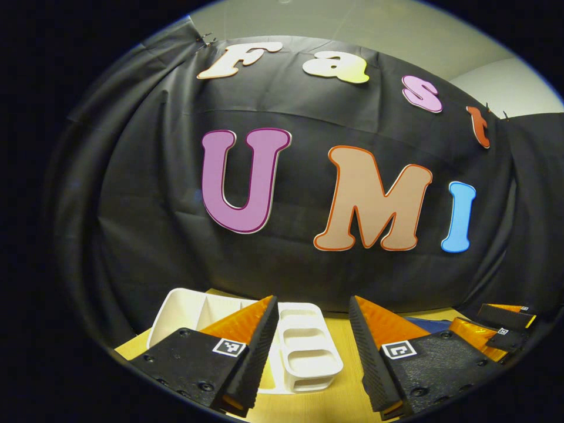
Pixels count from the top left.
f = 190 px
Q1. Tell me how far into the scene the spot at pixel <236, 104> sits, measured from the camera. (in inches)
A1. 20.3 inches.

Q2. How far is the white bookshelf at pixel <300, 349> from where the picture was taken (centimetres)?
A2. 25.3 centimetres.

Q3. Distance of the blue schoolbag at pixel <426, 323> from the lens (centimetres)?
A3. 38.8 centimetres.

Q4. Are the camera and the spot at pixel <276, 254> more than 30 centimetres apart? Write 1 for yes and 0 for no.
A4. 1

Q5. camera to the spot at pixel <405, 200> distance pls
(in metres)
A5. 0.446 metres.

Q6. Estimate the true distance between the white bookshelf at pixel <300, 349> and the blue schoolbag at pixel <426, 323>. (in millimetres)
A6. 500 millimetres.

